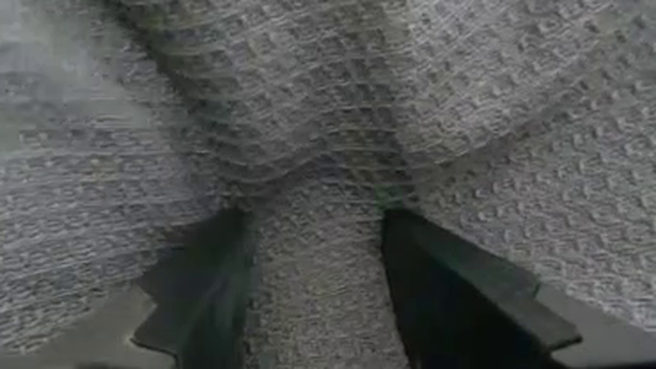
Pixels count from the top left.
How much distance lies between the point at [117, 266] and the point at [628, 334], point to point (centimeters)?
8.1 centimeters

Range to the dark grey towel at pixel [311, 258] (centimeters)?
11.4 centimeters

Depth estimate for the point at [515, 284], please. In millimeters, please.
77 millimeters

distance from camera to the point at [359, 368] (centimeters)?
11.3 centimeters

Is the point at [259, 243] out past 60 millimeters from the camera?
Yes

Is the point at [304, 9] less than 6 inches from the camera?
Yes

